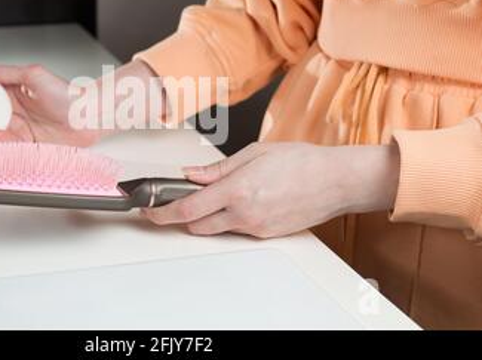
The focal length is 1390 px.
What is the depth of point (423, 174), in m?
1.06
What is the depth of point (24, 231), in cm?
108.0
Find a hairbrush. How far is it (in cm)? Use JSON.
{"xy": [60, 178], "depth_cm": 104.4}
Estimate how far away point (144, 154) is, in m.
1.26
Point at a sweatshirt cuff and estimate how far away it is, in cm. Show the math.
Location: (187, 74)
Opposite edges: (168, 37), (202, 110)
Apparent span = √((202 − 168)² + (110 − 37)²) = 81 px
Real span ≈ 7.5 cm
Depth = focal length × real span / apparent span = 1390 × 7.5 / 81 = 128.7 cm
